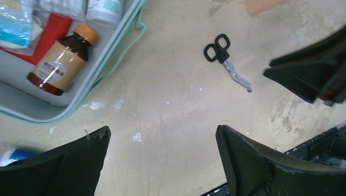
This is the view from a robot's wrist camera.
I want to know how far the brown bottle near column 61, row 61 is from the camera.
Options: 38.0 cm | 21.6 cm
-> 21.6 cm
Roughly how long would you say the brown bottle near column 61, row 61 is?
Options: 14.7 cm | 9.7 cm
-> 9.7 cm
